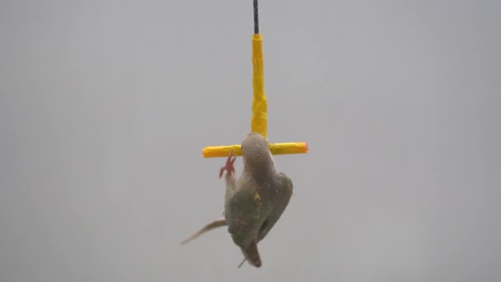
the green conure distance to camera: 85 centimetres
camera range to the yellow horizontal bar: 89 centimetres
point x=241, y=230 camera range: 87 centimetres
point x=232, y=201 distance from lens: 86 centimetres
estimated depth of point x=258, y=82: 88 centimetres
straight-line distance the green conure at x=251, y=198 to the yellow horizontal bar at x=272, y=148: 6 centimetres
